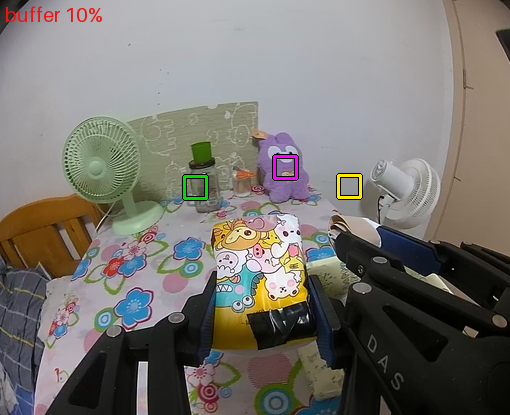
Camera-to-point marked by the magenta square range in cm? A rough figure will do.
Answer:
61 centimetres
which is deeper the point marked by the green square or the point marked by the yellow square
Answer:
the point marked by the yellow square
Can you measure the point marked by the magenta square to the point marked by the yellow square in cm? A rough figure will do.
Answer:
38 centimetres
